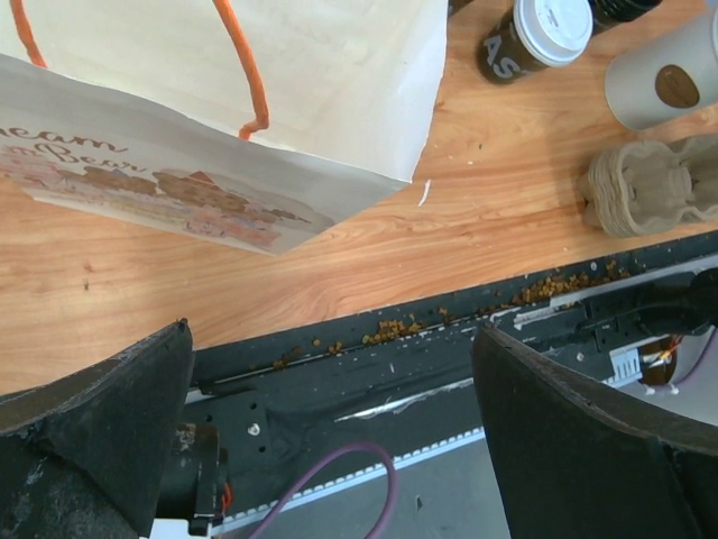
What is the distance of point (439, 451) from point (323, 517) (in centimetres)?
13.7

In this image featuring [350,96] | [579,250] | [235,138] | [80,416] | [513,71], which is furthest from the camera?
[579,250]

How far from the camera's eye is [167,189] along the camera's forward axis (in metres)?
0.297

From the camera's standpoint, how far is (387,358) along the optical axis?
1.643 feet

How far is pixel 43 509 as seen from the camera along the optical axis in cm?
6.9

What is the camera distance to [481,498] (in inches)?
20.81

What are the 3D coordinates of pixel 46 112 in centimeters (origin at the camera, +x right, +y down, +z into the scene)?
(-13.4, -6.7, 20.1)

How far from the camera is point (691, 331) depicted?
572 millimetres

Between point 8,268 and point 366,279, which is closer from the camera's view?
point 8,268

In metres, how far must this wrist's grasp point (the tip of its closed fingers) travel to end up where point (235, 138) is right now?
0.091

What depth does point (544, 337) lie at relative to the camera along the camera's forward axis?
1.911 feet

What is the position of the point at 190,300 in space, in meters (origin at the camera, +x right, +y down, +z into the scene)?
(-0.152, 0.028, 0.429)

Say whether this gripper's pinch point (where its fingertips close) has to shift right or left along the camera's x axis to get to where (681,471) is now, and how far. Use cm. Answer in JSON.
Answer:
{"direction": "right", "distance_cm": 4.9}

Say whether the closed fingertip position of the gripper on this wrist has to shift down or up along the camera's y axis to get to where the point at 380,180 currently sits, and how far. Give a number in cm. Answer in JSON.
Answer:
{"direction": "up", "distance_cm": 5.7}

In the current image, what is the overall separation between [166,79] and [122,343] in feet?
0.723

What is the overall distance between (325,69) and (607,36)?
1.702 ft

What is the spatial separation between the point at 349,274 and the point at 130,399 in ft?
1.294

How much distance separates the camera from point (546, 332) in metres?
0.585

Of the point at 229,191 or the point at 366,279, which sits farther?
the point at 366,279

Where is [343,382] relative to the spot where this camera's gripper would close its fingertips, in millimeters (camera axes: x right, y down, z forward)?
(-7, 93, 330)

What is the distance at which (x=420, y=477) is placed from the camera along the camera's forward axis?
1.648 ft

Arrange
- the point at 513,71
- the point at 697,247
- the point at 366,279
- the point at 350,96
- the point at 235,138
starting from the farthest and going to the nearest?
the point at 697,247
the point at 513,71
the point at 366,279
the point at 350,96
the point at 235,138

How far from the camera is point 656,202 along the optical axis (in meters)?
0.587

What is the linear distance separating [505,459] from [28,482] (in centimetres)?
10.0

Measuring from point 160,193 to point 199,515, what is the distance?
19.9cm

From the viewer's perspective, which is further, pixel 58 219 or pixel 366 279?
pixel 366 279

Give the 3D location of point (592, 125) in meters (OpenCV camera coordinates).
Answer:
(0.301, -0.186, 0.639)
